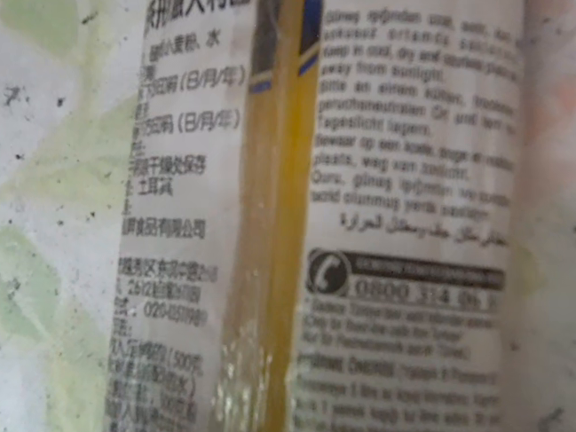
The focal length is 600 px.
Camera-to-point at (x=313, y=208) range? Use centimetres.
~10.1 cm.

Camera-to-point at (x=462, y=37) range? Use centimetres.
~10.5 cm.

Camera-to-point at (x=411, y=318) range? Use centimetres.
~9.9 cm.

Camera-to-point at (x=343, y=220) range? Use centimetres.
~10.0 cm.

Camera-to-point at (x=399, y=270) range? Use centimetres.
~10.0 cm.

